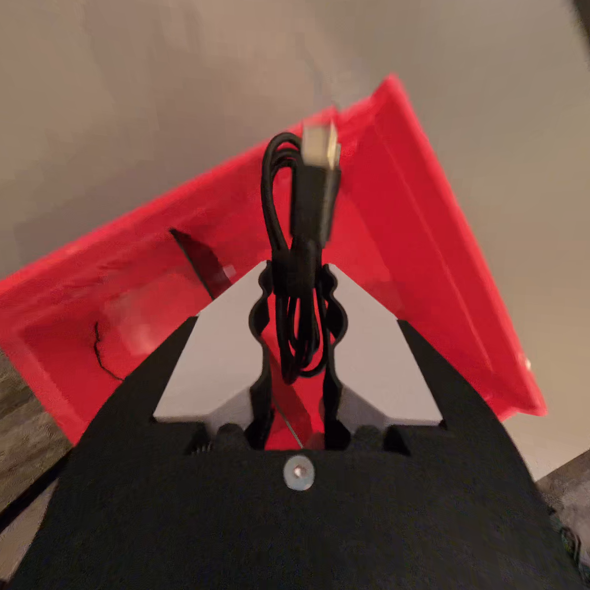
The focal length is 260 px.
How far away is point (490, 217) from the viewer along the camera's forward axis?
0.247 m

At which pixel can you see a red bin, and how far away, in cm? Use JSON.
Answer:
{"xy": [409, 232], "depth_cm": 18.2}

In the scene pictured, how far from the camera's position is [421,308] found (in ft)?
0.724

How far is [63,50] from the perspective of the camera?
0.210m

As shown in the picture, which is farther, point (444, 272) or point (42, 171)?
point (42, 171)

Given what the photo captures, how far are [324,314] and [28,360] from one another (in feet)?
0.681

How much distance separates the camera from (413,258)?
0.635 feet

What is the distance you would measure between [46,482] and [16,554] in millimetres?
880

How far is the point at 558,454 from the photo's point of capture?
0.280 meters

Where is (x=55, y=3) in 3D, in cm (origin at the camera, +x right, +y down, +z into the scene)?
(-18.7, -22.8, 20.5)

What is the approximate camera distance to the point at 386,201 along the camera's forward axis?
0.187 m

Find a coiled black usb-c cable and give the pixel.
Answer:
[283,215]

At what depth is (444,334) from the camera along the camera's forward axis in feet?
0.682

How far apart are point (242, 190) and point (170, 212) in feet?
0.142

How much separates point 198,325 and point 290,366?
0.209ft

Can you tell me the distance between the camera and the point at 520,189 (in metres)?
0.246

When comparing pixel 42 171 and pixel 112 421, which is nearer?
pixel 112 421

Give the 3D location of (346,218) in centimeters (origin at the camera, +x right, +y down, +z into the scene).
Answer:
(4.7, -6.8, 23.5)
